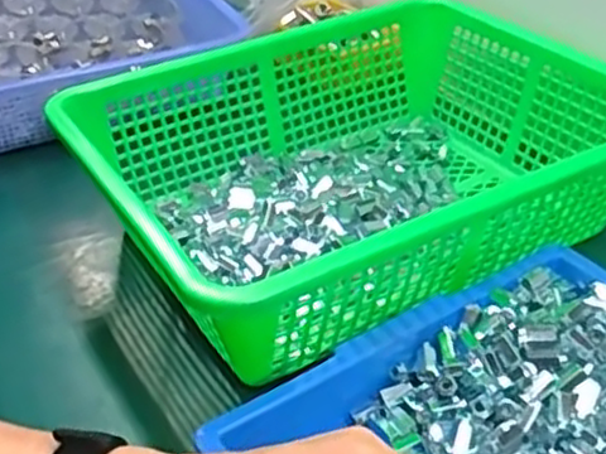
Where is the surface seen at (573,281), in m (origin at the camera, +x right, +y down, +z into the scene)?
(0.177, 0.036, 0.556)

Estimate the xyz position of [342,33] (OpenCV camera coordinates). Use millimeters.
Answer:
(36, -177, 750)

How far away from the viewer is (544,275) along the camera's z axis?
55.5cm

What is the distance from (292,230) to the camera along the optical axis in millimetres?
617

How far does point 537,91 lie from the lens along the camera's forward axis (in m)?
0.69

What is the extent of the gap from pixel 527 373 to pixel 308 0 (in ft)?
1.98

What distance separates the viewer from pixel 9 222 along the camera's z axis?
69.4cm

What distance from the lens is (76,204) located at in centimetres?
70.8

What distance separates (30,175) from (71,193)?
2.38 inches

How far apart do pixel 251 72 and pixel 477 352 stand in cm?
32.5

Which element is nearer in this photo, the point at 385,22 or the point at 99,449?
the point at 99,449

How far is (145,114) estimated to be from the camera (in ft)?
2.20

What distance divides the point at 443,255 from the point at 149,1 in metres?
0.53

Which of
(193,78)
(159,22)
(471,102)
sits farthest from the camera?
(159,22)

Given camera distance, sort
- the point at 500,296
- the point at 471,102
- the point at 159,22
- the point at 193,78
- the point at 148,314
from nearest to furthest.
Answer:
the point at 500,296
the point at 148,314
the point at 193,78
the point at 471,102
the point at 159,22

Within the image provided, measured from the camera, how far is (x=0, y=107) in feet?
2.44

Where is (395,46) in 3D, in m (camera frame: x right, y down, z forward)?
(0.088, -0.173, 0.784)

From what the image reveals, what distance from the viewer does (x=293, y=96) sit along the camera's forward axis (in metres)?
0.74

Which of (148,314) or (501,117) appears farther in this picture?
(501,117)

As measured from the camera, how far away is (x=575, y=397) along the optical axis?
18.52 inches

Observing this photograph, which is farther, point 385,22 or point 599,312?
point 385,22

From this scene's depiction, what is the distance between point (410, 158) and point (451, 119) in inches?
2.90

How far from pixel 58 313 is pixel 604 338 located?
14.59 inches
